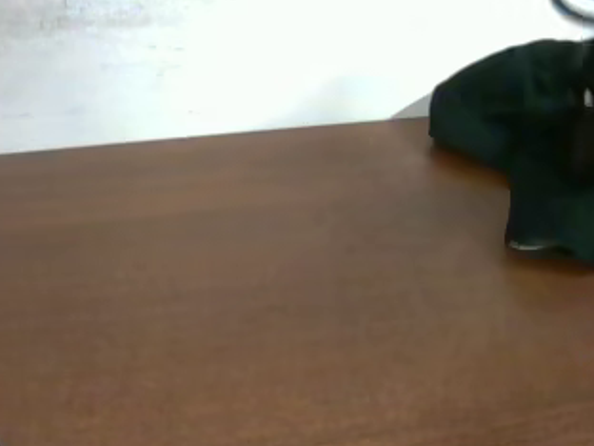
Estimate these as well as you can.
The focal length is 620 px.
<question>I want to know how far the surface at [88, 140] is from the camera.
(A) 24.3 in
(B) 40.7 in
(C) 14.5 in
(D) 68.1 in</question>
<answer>(A)</answer>
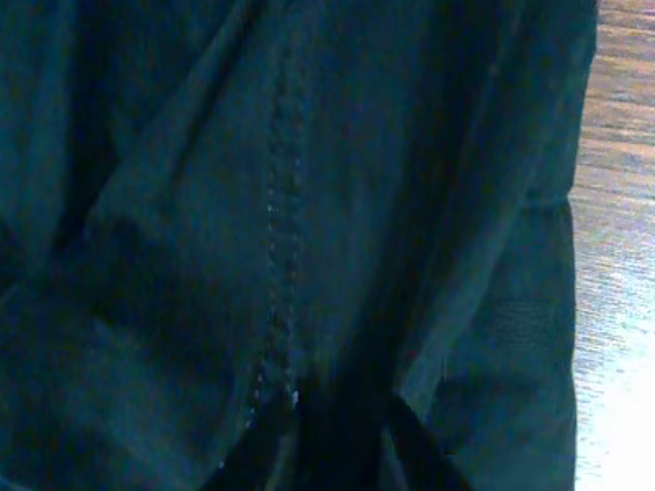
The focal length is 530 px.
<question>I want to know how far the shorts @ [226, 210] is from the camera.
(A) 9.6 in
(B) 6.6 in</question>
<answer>(B)</answer>
